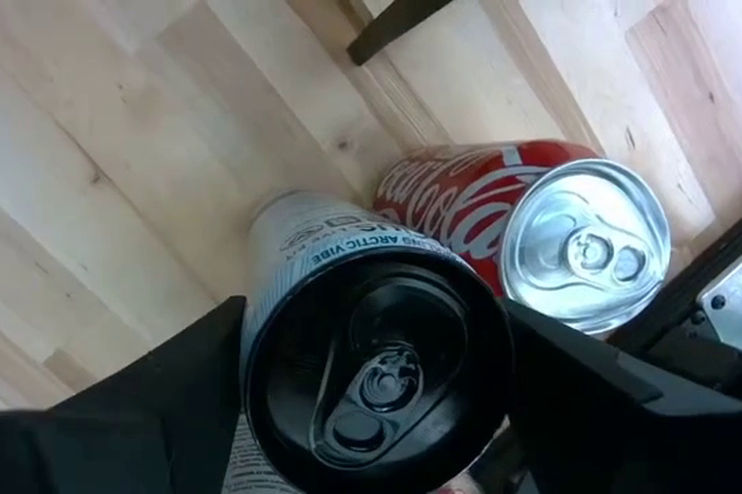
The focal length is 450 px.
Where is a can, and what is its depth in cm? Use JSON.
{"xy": [377, 364], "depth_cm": 8.5}
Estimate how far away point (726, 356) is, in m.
0.23
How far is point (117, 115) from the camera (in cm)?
20.7
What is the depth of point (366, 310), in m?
0.08
